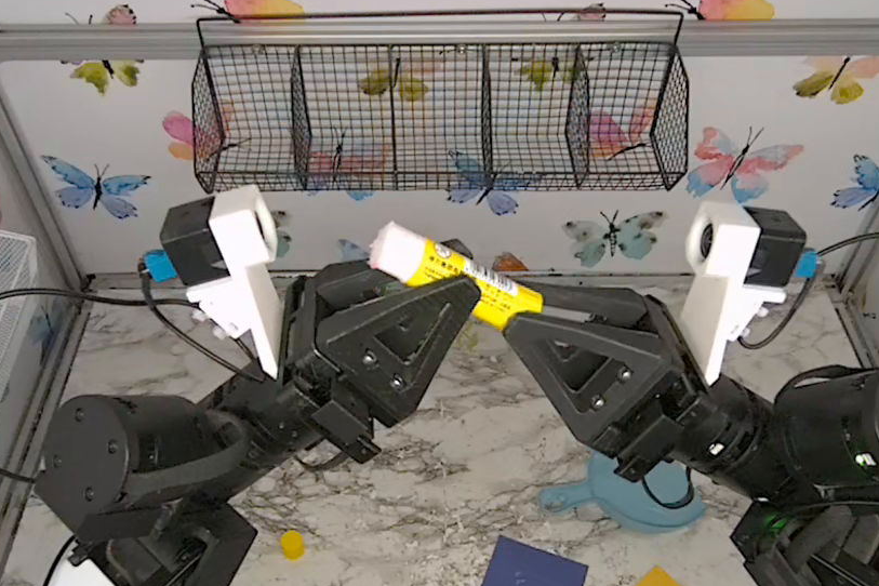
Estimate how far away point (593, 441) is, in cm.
43.3
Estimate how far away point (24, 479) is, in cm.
39.9
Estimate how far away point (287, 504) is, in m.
1.00
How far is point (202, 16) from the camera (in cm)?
93.9
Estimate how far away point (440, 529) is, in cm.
97.9
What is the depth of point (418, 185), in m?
0.97
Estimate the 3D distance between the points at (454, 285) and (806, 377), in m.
0.21
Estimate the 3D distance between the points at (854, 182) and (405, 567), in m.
0.81
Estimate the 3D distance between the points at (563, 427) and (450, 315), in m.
0.70
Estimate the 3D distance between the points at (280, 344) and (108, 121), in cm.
77.9
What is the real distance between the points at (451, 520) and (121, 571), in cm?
57.1
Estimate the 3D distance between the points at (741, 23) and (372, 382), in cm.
78.8
